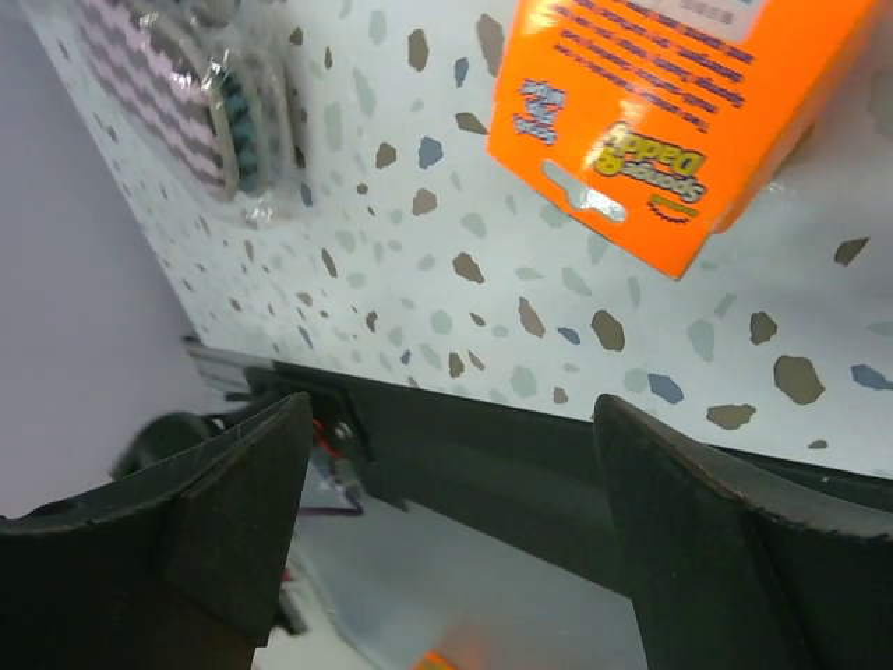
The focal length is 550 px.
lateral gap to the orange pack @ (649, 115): Right: 0.05m.
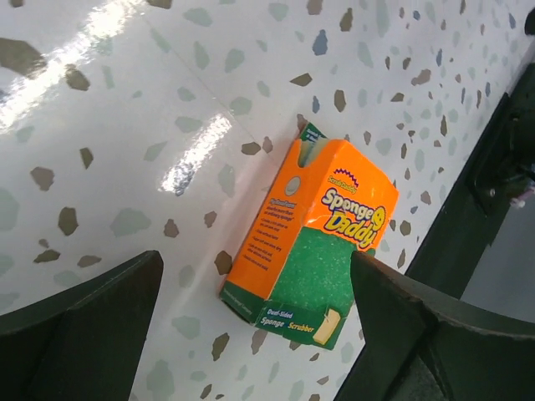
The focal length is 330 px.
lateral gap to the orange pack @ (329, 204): Right: 0.04m.
